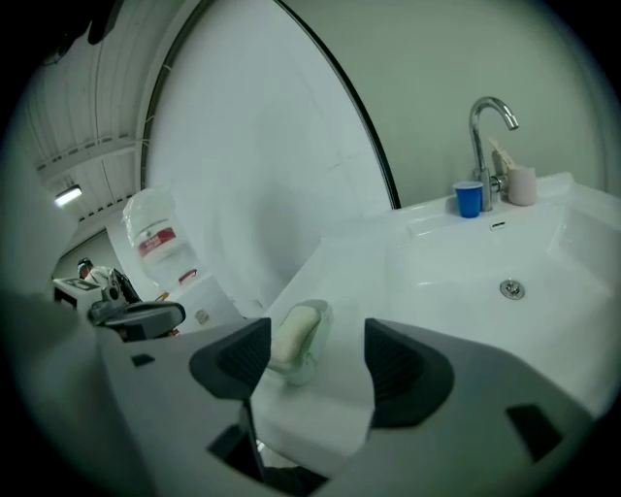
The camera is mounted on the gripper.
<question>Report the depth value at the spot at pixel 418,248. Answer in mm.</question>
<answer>315mm</answer>
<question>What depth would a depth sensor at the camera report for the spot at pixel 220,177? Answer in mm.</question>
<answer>696mm</answer>
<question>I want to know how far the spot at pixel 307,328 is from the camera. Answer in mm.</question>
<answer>187mm</answer>
